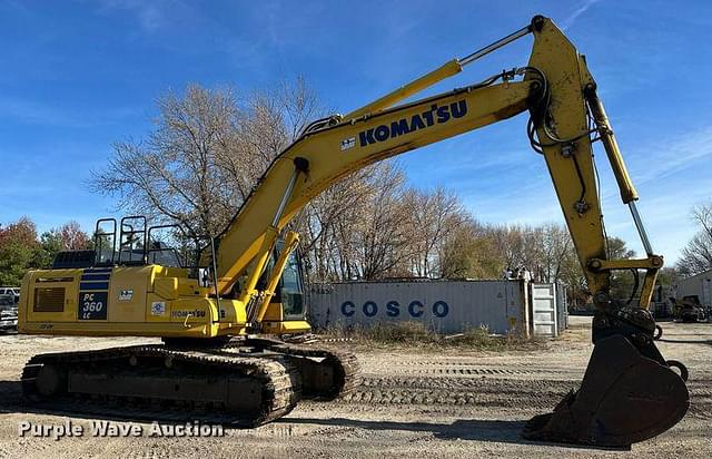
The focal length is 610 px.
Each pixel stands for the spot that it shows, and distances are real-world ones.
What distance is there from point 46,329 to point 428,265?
3471cm

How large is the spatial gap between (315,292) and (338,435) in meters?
16.2

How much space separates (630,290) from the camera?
771cm

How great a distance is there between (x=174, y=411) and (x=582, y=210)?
6.36m

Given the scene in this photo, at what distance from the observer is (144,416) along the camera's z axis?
873 centimetres

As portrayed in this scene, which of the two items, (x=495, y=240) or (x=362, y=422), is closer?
(x=362, y=422)

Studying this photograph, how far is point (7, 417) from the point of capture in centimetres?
882

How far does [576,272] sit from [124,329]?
203 feet

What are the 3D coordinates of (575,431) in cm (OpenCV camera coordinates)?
(242, 222, 668)

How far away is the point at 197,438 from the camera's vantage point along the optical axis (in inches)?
294

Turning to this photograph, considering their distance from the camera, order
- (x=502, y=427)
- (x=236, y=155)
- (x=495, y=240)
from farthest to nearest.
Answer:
1. (x=495, y=240)
2. (x=236, y=155)
3. (x=502, y=427)

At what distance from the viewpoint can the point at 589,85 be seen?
7.54m

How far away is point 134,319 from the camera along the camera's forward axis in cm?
905

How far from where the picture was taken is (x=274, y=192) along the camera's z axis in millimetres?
9336

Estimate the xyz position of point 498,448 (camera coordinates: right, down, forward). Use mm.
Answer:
(1571, 2402, 6660)

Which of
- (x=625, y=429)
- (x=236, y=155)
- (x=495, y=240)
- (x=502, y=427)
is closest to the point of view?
(x=625, y=429)

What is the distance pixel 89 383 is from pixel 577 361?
453 inches

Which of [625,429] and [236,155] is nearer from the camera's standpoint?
[625,429]

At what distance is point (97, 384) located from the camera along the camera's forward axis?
9.52 m

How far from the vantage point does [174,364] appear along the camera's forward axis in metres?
8.98

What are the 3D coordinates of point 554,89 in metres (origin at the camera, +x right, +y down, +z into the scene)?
(2.53, -1.78, 7.72)

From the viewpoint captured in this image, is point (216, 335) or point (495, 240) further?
point (495, 240)

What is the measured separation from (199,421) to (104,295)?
261 centimetres
